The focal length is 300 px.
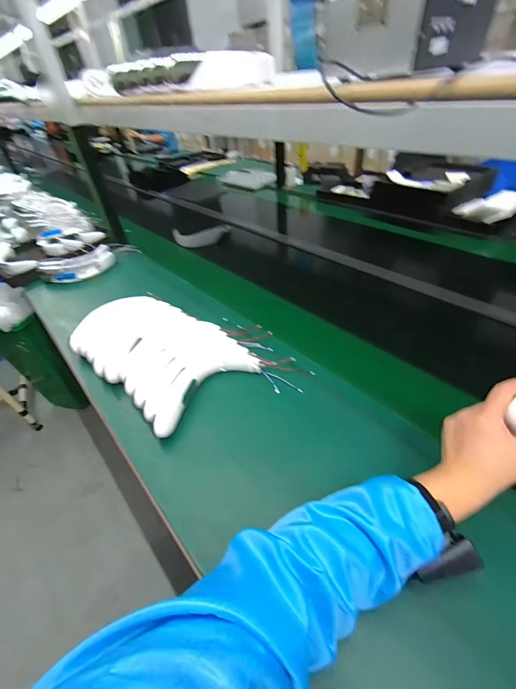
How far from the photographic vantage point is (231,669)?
0.640ft

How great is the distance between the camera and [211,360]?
629 millimetres

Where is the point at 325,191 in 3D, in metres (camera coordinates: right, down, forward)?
(0.327, -0.735, 1.469)

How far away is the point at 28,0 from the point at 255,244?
914 millimetres

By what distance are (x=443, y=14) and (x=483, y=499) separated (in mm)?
525

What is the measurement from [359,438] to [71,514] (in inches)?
47.40

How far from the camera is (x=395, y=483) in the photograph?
1.126ft

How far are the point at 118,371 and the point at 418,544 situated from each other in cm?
56.9

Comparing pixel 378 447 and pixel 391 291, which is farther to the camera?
pixel 391 291

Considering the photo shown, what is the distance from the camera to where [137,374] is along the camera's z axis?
0.603m

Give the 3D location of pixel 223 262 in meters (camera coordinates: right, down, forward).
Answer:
(-0.142, -0.332, 1.234)

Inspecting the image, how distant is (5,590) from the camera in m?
1.011

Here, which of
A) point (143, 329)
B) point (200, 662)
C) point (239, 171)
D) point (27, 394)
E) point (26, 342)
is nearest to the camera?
point (200, 662)

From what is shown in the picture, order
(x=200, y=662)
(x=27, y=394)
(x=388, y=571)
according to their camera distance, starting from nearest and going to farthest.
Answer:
1. (x=200, y=662)
2. (x=388, y=571)
3. (x=27, y=394)

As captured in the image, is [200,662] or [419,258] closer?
[200,662]

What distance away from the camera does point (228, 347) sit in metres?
0.655

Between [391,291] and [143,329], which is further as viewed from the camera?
[391,291]

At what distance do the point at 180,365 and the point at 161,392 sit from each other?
72 mm

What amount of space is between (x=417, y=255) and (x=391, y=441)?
1852mm

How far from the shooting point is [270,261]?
4.622 feet

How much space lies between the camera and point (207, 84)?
58.2 centimetres

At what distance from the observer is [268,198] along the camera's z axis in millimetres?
1710

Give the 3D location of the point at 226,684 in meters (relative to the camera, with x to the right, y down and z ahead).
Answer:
(-0.019, 0.209, 0.187)
